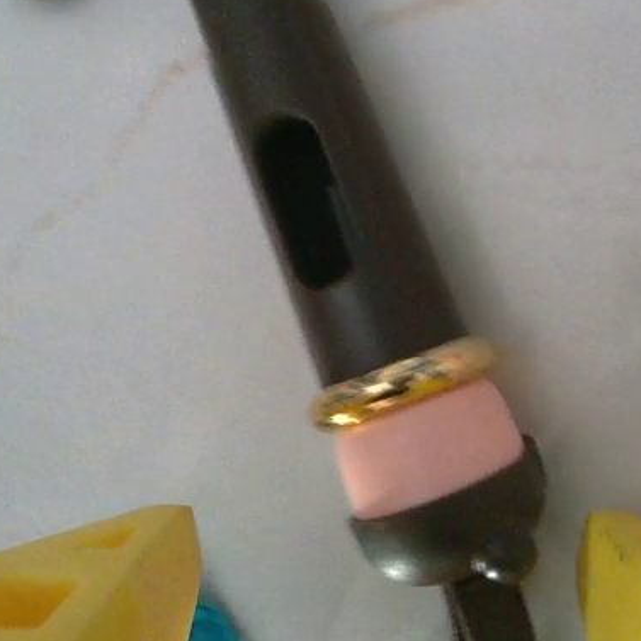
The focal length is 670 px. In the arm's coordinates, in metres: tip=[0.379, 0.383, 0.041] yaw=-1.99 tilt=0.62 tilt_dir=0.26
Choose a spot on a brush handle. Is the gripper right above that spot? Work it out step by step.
Brush handle: pixel (374, 303)
Spot straight below the gripper: (390, 541)
Offset right in the picture ≈ -0.003 m
Offset up in the picture ≈ 0.034 m
Picture right, in the arm's axes = (cos(yaw), sin(yaw)) = (cos(-1.99), sin(-1.99)) = (-0.407, -0.913)
Picture up, in the arm's axes = (-sin(yaw), cos(yaw)) = (0.913, -0.407)
Move = offset right · picture right + offset up · picture up = -0.003 · (-0.407, -0.913) + 0.034 · (0.913, -0.407) = (0.032, -0.011) m
New position = tip + move = (0.379, 0.383) + (0.032, -0.011) = (0.411, 0.372) m
Length of the move = √(0.032² + (-0.011)²) = 0.034 m
Lined up (within 0.02 m)? 0.034 ≥ 0.02, so no
